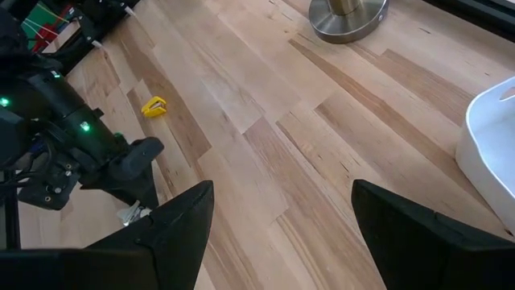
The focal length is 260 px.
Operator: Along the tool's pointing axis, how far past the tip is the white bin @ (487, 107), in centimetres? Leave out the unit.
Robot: 10.2
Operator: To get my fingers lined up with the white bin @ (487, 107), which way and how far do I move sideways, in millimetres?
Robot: right: 164
